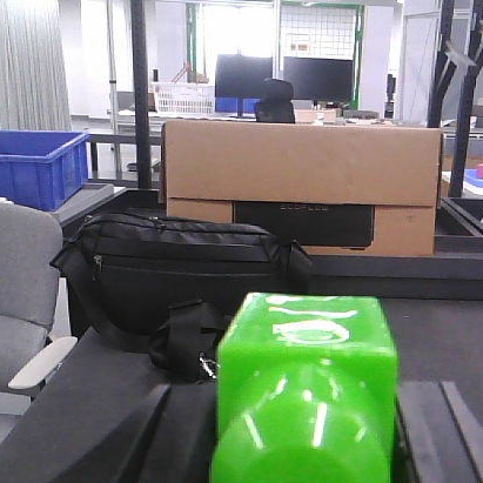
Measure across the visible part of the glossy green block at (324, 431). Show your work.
Actual span ~ 2.7 cm
Endpoints: (216, 426), (394, 435)
Span in pixels = sqrt((394 - 216)**2 + (435 - 426)**2) = 178 px
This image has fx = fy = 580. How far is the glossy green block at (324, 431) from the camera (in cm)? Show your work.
Depth = focal length * actual span / span in pixels = 580 * 2.7 / 178 = 8.8 cm
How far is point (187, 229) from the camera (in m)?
0.83
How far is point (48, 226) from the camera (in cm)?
121.6
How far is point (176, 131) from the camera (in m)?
0.97
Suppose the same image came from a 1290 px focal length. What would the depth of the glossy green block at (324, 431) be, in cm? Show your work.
Depth = focal length * actual span / span in pixels = 1290 * 2.7 / 178 = 19.6 cm
